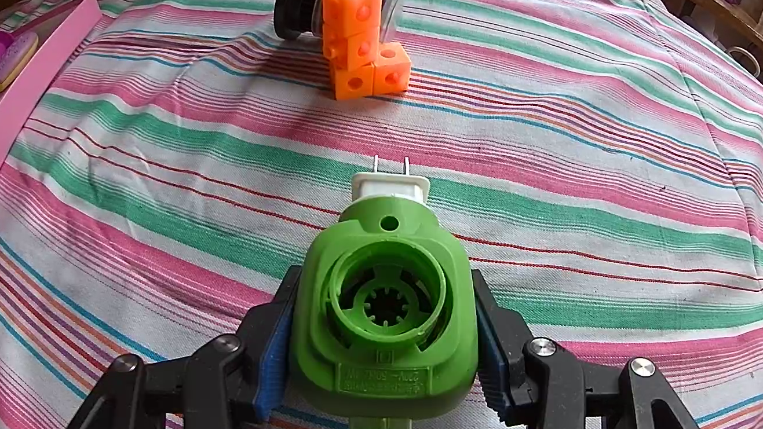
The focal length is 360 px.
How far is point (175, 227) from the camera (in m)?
0.128
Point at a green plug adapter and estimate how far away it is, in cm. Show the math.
Position in the image: (374, 299)
Endpoints: (296, 296), (474, 296)
Apparent size = 474 - 296 = 178 px
True size ≈ 4.7 cm
Distance from the camera = focal length · true size / apparent size = 360 · 4.7 / 178 = 9.5 cm
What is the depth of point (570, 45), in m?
0.234
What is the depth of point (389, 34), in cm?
20.4
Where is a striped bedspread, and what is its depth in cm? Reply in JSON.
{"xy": [590, 145], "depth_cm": 17.3}
